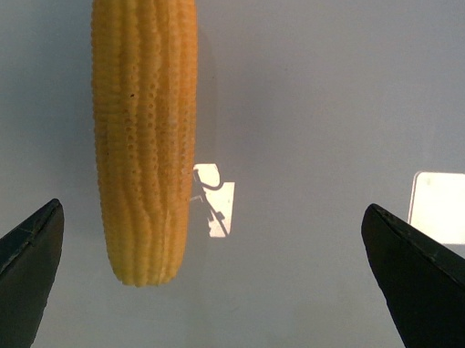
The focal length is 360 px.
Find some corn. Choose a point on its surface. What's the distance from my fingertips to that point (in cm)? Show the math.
Where the fingertips would meet: pixel (211, 215), depth ~ 10.0 cm
Corn: pixel (144, 11), depth ~ 15.7 cm
Ahead = object depth - fingertip depth = 15.7 - 10.0 = 5.7 cm
Right of the fingertips ~ -2.4 cm
Down from the fingertips ~ -7.6 cm
Straight-line distance = sqrt(ahead**2 + right**2 + down**2) = sqrt(5.7**2 + (-2.4)**2 + (-7.6)**2) = 9.8 cm
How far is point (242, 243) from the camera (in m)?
0.220
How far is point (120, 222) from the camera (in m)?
0.166
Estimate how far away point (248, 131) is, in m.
0.214
